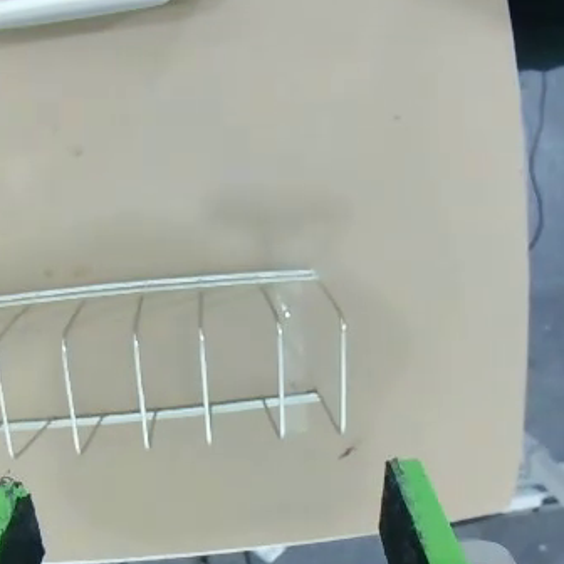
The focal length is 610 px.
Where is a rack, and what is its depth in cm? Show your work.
Location: (287, 294)
Edges: (80, 286), (92, 437)
Span in pixels = sqrt((92 - 80)**2 + (437 - 286)**2) = 151 px
Actual span ~ 10.6 cm
Depth = focal length * actual span / span in pixels = 610 * 10.6 / 151 = 42.8 cm
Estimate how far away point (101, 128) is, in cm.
36.9
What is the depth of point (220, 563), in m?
1.475
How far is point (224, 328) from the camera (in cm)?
40.6
